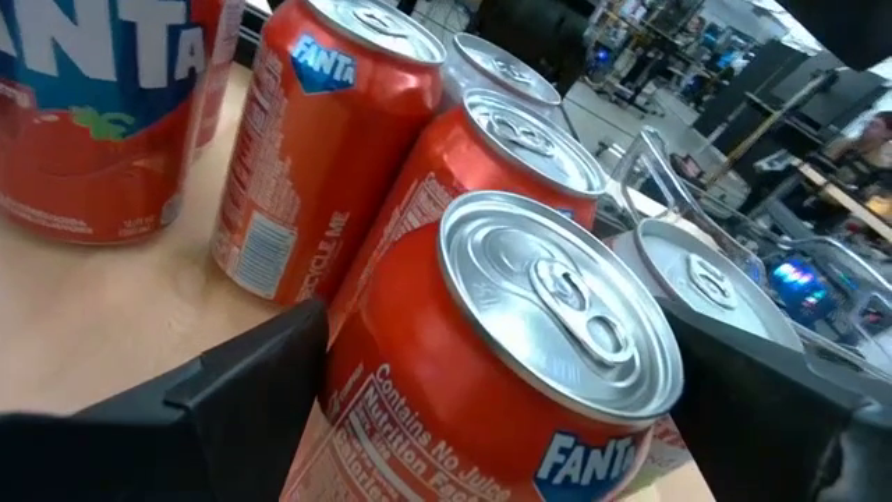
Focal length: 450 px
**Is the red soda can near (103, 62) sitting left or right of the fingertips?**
left

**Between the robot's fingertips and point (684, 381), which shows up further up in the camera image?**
the robot's fingertips

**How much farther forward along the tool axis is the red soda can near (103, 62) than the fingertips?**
4.7 centimetres

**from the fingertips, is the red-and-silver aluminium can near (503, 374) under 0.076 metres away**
yes

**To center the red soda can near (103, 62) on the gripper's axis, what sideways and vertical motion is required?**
left by 11.1 centimetres / up by 6.0 centimetres

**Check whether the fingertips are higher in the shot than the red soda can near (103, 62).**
no

